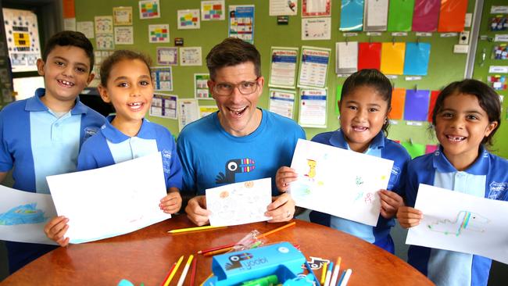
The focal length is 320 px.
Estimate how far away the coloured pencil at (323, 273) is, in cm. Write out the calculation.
Edges: (325, 262), (321, 285)
Real span across the line of sight ≈ 8.0 cm
Apparent span = sqrt((325 - 321)^2 + (285 - 262)^2) = 23 px
Depth = focal length * real span / apparent span = 320 * 8.0 / 23 = 111.3 cm
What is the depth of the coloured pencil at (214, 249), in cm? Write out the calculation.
Edges: (197, 253), (235, 244)
Real span across the line of sight ≈ 14.8 cm
Apparent span = sqrt((235 - 197)^2 + (253 - 244)^2) = 39 px
Depth = focal length * real span / apparent span = 320 * 14.8 / 39 = 121.4 cm
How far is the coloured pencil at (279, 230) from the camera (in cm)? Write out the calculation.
Edges: (258, 237), (295, 222)
Real span across the line of sight ≈ 17.1 cm
Apparent span = sqrt((295 - 258)^2 + (237 - 222)^2) = 40 px
Depth = focal length * real span / apparent span = 320 * 17.1 / 40 = 136.8 cm
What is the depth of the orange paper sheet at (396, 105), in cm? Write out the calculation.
Edges: (400, 88), (395, 119)
Real span across the line of sight ≈ 35.6 cm
Apparent span = sqrt((400 - 395)^2 + (119 - 88)^2) = 31 px
Depth = focal length * real span / apparent span = 320 * 35.6 / 31 = 367.5 cm
